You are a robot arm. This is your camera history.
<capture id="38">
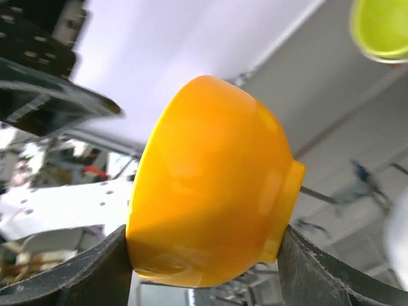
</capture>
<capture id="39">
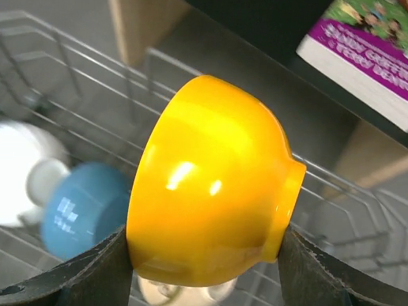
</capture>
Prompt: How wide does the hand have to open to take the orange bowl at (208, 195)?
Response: It measures about 0.065 m.

